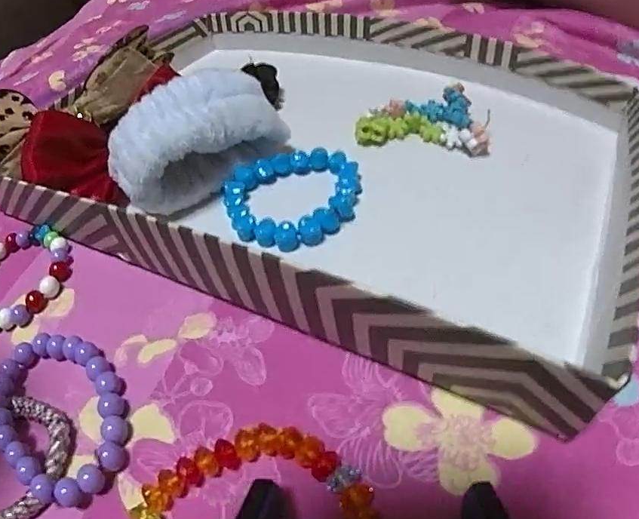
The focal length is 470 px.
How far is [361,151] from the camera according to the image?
0.23 meters

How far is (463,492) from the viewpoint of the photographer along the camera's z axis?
114 mm

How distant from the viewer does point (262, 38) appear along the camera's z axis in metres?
0.35

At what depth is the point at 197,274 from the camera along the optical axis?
0.541 feet

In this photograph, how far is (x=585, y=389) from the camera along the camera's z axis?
99mm

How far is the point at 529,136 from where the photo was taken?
0.24 metres

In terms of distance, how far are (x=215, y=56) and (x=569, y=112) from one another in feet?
0.90

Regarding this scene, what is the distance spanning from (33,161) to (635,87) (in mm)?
337

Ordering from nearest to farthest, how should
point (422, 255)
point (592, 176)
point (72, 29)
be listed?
1. point (422, 255)
2. point (592, 176)
3. point (72, 29)

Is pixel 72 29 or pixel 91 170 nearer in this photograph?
pixel 91 170

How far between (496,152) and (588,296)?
0.10 m

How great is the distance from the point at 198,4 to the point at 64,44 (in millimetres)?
205

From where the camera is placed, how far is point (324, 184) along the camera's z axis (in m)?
0.21

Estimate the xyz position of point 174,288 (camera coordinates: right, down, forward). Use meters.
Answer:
(-0.058, 0.010, 0.180)

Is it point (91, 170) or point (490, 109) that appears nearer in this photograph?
point (91, 170)

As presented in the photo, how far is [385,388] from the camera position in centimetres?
14.0

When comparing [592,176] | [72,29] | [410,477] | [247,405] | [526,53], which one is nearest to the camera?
[410,477]

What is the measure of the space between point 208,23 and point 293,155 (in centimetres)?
22.5

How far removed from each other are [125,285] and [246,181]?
7.0cm

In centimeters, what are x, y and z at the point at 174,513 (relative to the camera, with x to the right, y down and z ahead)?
(-4.5, 7.2, 11.7)

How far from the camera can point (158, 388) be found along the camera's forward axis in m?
0.15

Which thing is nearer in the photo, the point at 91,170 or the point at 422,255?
the point at 422,255

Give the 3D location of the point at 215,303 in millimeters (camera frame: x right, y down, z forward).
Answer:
(-39, 16, 172)
